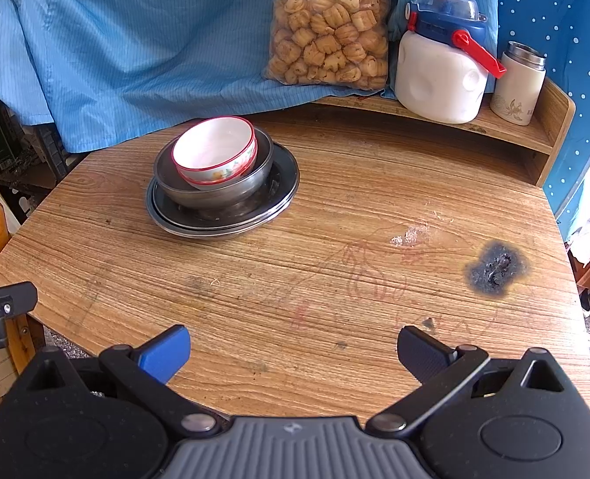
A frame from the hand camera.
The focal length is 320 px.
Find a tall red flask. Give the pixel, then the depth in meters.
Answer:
The camera can't see the tall red flask from here.
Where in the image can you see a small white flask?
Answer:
x=517, y=86
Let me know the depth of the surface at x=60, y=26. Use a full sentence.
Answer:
Measured from the camera, the surface at x=60, y=26 is 0.300 m away.
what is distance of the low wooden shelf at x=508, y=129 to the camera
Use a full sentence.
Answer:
Looking through the camera, the low wooden shelf at x=508, y=129 is about 0.348 m away.
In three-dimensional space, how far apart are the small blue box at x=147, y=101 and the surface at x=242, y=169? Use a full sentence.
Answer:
No small blue box in view, so I can't say.
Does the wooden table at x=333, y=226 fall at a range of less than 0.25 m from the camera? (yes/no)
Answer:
No.
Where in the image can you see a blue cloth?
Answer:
x=136, y=46
